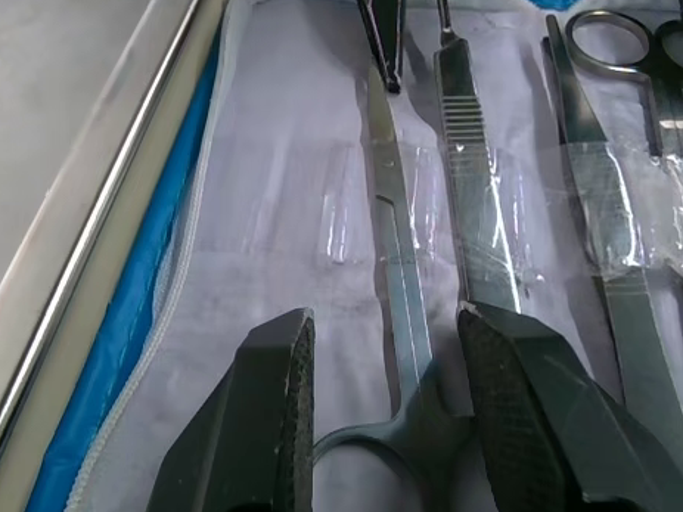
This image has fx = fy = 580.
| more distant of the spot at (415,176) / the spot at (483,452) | The spot at (415,176) |
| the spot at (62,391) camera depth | 0.103m |
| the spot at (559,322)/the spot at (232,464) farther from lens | The spot at (559,322) |
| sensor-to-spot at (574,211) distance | 0.121m |
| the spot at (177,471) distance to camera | 0.063m |
